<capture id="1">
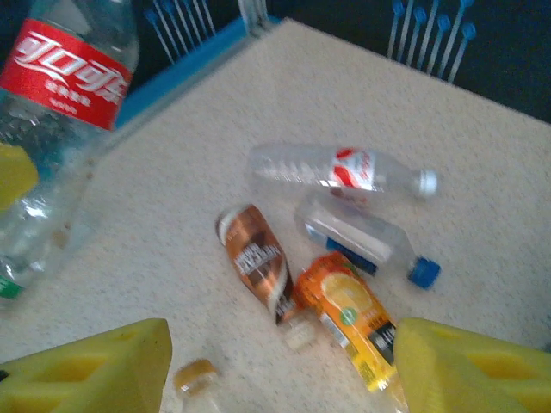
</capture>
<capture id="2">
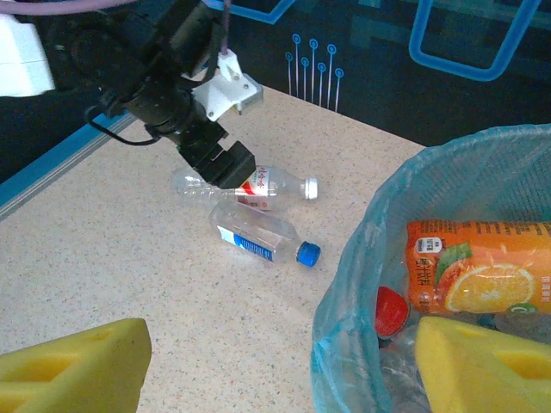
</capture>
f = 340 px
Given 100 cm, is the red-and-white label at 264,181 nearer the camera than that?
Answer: yes
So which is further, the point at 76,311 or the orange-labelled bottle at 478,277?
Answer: I think the point at 76,311.
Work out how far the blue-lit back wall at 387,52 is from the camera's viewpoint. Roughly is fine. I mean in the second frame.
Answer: About 52 cm.
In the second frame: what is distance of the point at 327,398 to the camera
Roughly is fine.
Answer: Depth: 16 cm.
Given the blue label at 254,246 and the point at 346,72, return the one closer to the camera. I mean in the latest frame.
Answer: The blue label at 254,246, by the look of it.
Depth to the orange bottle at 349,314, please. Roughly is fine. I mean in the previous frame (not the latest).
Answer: The camera is 31 cm from the orange bottle at 349,314.
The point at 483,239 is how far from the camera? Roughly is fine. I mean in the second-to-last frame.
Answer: 39 cm.
